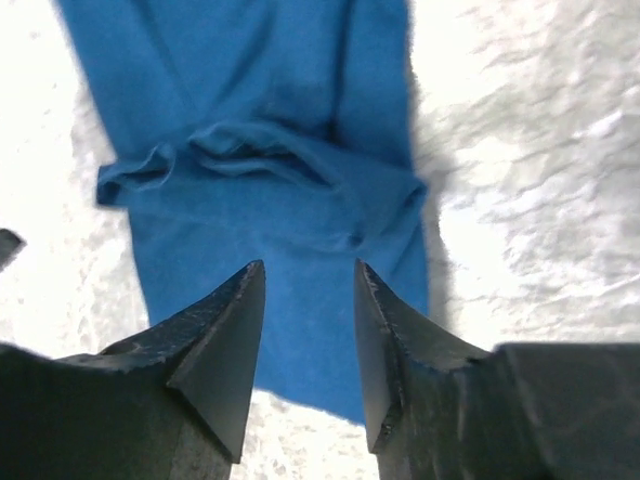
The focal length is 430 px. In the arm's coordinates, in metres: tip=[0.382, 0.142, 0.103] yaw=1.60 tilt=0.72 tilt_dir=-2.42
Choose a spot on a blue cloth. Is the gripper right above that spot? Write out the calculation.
Blue cloth: at (247, 79)
Where the gripper would land: (370, 224)
Gap right in the picture: about -0.076 m
Gap up in the picture: about 0.061 m
Picture right, in the arm's axes = (cos(yaw), sin(yaw)) = (cos(1.60), sin(1.60)) = (-0.029, 1.000)
Picture up, in the arm's axes = (-sin(yaw), cos(yaw)) = (-1.000, -0.029)
Move = gap right * picture right + gap up * picture up = -0.076 * (-0.029, 1.000) + 0.061 * (-1.000, -0.029) = (-0.059, -0.078) m
Goal = tip + move = (0.382, 0.142) + (-0.059, -0.078) = (0.323, 0.064) m
Distance to move = sqrt((-0.059)^2 + (-0.078)^2) = 0.098 m
Lined up (within 0.02 m)? 0.098 >= 0.02, so no
